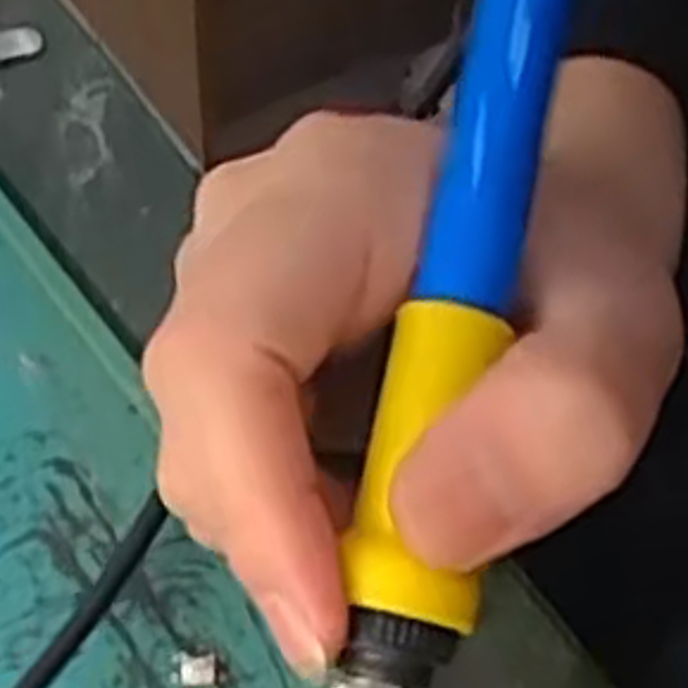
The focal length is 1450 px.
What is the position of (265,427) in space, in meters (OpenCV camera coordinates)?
(-0.011, 0.011, 0.197)

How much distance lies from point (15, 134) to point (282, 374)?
0.15 metres

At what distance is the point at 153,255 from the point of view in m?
0.31

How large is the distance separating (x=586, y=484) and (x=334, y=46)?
45.47 inches

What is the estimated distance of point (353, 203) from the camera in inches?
8.36

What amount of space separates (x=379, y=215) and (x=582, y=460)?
0.155 feet

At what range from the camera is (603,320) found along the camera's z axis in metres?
0.21

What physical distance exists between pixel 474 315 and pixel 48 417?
0.11 metres

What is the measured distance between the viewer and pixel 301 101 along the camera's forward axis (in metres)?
1.33

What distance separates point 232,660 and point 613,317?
10.0 centimetres

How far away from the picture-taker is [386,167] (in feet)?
0.71

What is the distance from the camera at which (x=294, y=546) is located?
0.20 meters

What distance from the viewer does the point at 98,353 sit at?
11.77 inches

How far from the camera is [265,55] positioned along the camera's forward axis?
128.4 cm

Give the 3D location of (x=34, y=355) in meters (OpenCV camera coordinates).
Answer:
(-0.064, 0.002, 0.298)

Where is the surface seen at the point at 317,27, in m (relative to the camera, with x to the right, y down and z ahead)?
(-0.024, -0.273, 1.291)

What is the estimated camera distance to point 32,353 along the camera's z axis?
298mm

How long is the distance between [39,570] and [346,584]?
0.10 meters
